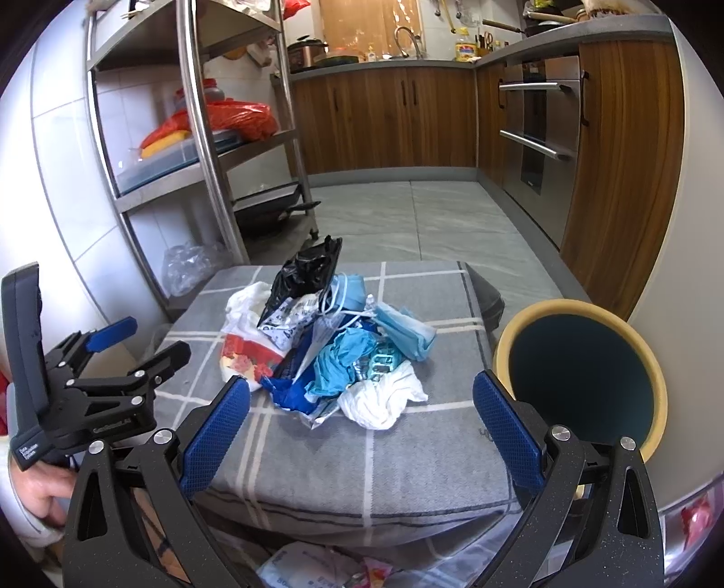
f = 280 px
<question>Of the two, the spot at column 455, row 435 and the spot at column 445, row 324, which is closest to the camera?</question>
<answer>the spot at column 455, row 435</answer>
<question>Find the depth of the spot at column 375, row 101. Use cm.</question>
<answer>132.9 cm</answer>
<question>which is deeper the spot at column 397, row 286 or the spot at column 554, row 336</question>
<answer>the spot at column 397, row 286</answer>
